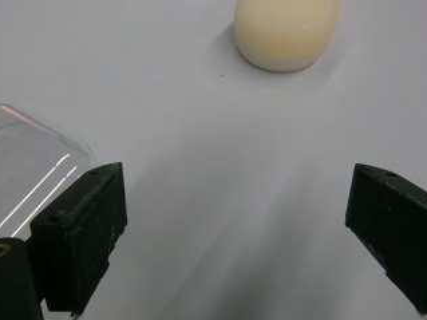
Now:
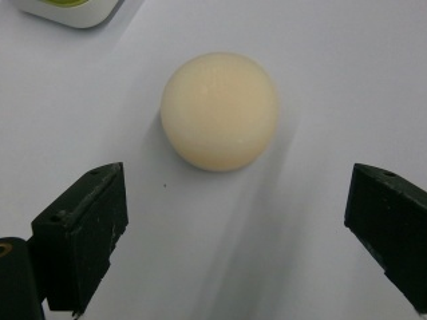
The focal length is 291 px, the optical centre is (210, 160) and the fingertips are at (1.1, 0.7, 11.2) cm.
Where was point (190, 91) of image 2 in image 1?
out of view
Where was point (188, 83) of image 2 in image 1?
out of view
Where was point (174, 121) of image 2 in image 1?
[242, 9]
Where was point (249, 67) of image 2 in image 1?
out of view
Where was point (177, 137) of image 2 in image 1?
[242, 23]
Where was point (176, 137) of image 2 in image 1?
[241, 24]
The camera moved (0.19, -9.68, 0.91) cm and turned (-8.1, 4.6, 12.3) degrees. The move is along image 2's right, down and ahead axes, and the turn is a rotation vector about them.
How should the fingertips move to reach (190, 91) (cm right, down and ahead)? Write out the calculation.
In image 1: out of view, so can't triangulate
Estimated depth ≈ 15.3 cm
Right of the camera = (x - centre x) × depth / focal length = (190 - 210) × 15.3 / 291 = -1.1 cm
Down from the camera = (y - centre y) × depth / focal length = (91 - 160) × 15.3 / 291 = -3.6 cm
Offset = (right, down, depth) - fingertips = (-1.1, -3.6, 15.3) - (1.1, 0.7, 11.2) = (-2.2, -4.3, 4.1) cm
Would the fingertips close on that exact spot? no
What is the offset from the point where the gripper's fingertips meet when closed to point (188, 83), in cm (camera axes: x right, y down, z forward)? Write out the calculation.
In image 1: out of view, so can't triangulate
Estimated depth ≈ 15.5 cm
Right of the camera = (x - centre x) × depth / focal length = (188 - 210) × 15.5 / 291 = -1.2 cm
Down from the camera = (y - centre y) × depth / focal length = (83 - 160) × 15.5 / 291 = -4.1 cm
Offset = (right, down, depth) - fingertips = (-1.2, -4.1, 15.5) - (1.1, 0.7, 11.2) = (-2.3, -4.8, 4.3) cm
Would the fingertips close on that exact spot? no
